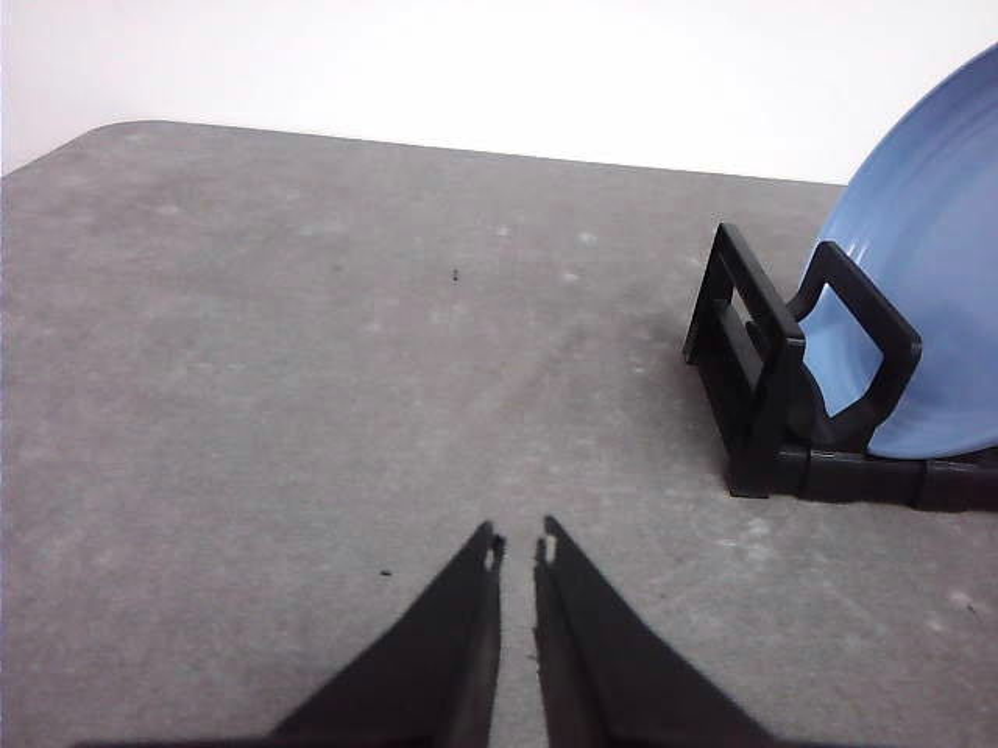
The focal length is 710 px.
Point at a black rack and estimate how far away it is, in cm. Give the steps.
Location: (788, 448)
Endpoints: (834, 501), (853, 263)
Apparent size = sqrt((853 - 834)^2 + (501 - 263)^2) = 239 px
Physical size ≈ 11.2 cm
Depth = focal length * physical size / apparent size = 710 * 11.2 / 239 = 33.3 cm
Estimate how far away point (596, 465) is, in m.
0.319
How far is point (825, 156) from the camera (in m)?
0.699
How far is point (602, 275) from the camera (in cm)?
49.2
